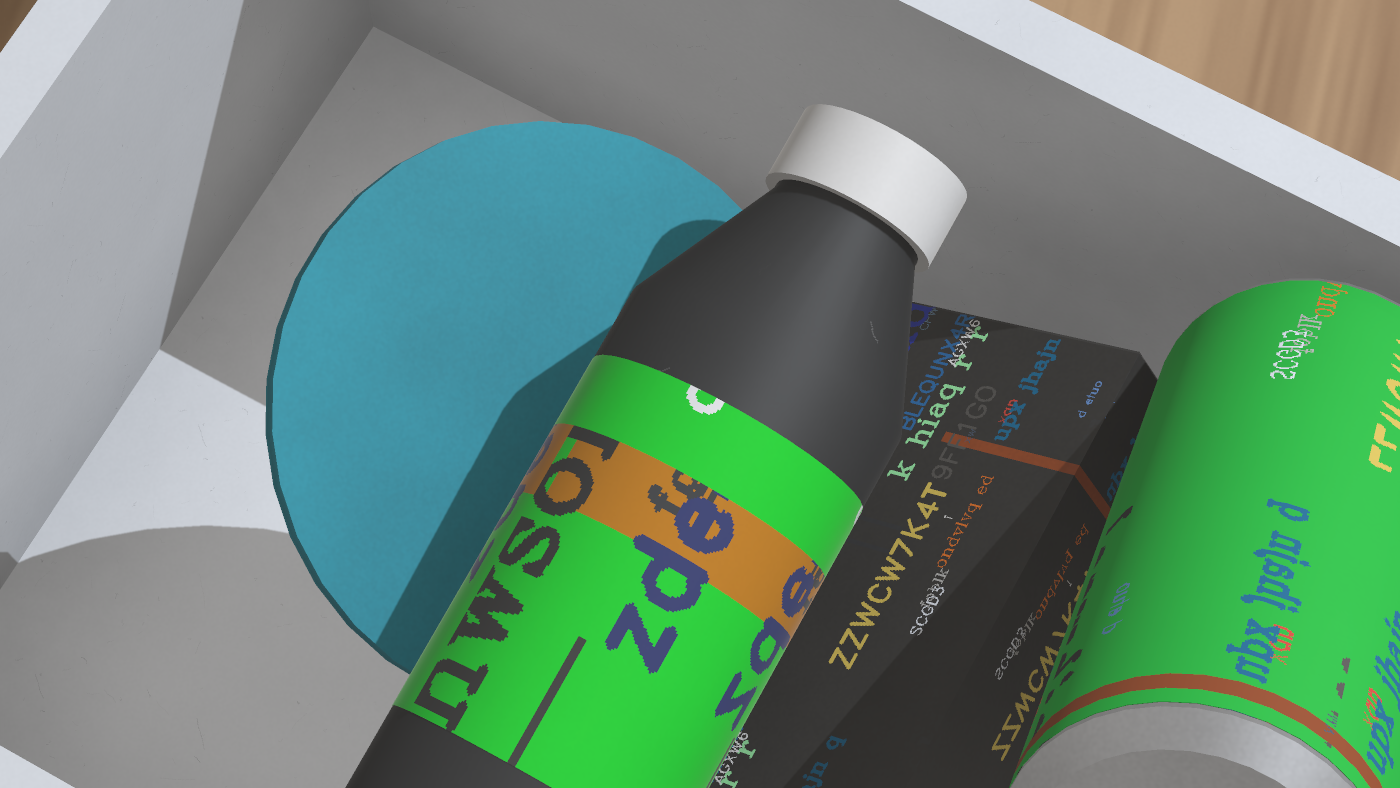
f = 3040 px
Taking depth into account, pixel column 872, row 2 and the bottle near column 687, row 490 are 10.2 centimetres apart.
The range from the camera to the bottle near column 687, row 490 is 45.6 centimetres.
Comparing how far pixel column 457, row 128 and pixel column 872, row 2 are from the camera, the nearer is pixel column 872, row 2.
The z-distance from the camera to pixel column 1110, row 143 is 51.1 centimetres.
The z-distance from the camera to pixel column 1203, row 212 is 51.6 centimetres.
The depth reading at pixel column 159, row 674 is 58.4 centimetres.
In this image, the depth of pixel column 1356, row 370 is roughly 47.2 centimetres.
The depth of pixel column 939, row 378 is 52.9 centimetres.
